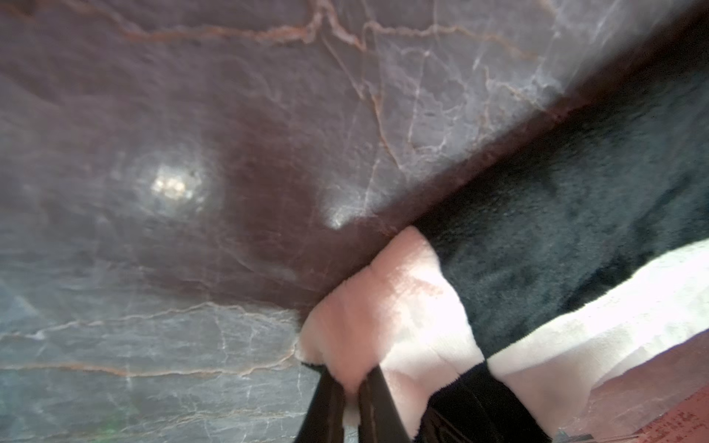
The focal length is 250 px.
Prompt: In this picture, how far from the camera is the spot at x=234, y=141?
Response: 2.6 in

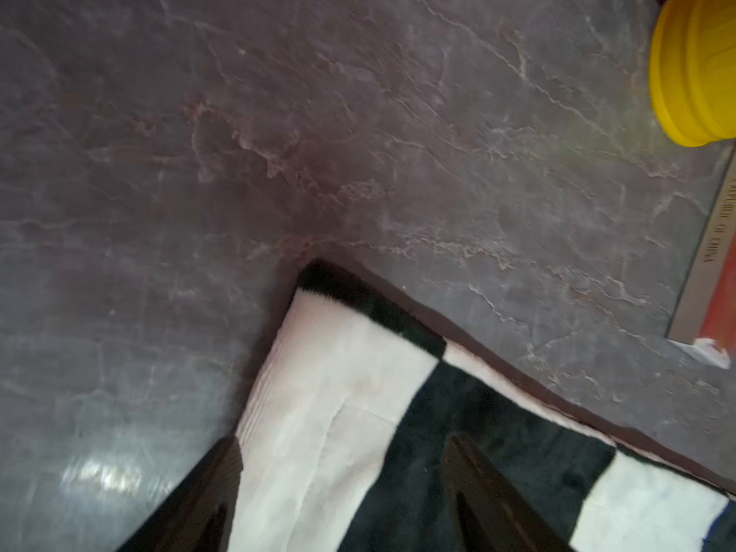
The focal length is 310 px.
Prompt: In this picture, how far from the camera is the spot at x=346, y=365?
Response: 5.3 in

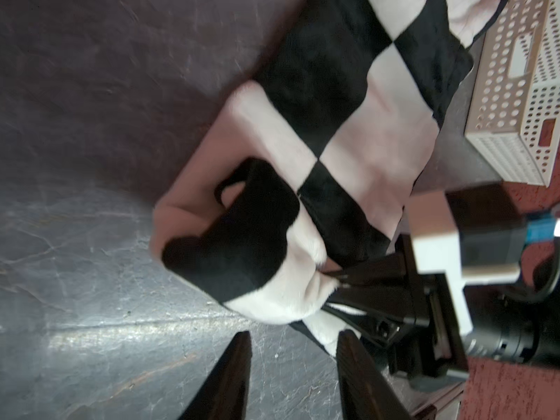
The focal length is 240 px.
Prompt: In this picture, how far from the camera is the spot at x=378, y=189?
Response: 10.5 in

